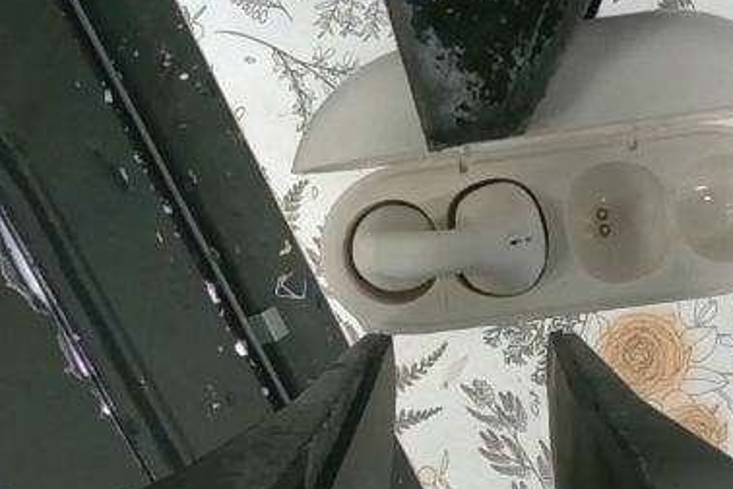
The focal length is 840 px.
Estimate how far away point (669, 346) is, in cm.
35.8
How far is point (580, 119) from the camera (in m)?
0.097
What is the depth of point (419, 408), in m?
0.355
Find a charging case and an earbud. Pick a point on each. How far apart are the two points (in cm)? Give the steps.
Charging case: pixel (662, 191), depth ≈ 11.2 cm
Earbud: pixel (485, 249), depth ≈ 10.8 cm
Gap in the image plane ≈ 2.5 cm
Depth gap = 11.2 − 10.8 = 0.4 cm
Distance = √(gap in the image plane² + depth gap²) = √(2.5² + 0.4²) = 2.5 cm
